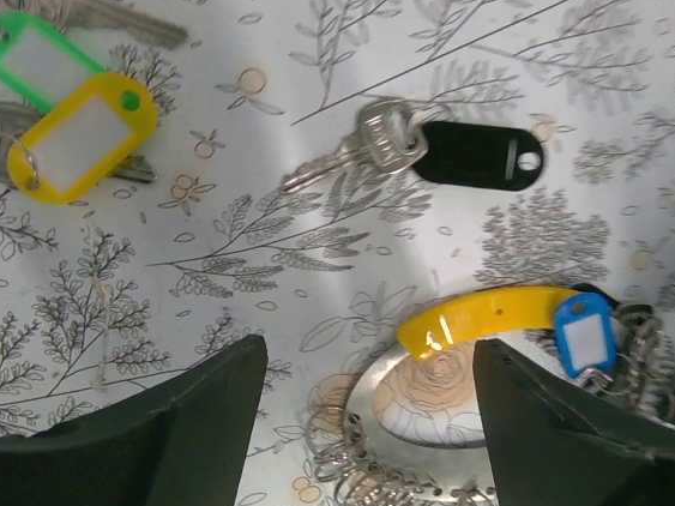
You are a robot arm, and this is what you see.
Scanning the image from right to left, is the black-tagged key at 478,152 passed before the yellow-tagged key at 79,138?
(A) yes (B) no
-> A
Would a leftward swipe starting at the yellow-tagged key at 79,138, as seen by the camera, head toward the black-tagged key at 478,152?
(A) yes (B) no
-> B
Turn the image upside down: which of the green-tagged key at 41,59 or the yellow-tagged key at 79,138 would now appear higher?
(A) the green-tagged key (B) the yellow-tagged key
-> B
Compared with the black-tagged key at 478,152, does the green-tagged key at 41,59 have more room between it and the photo's bottom edge?
(A) yes (B) no
-> A
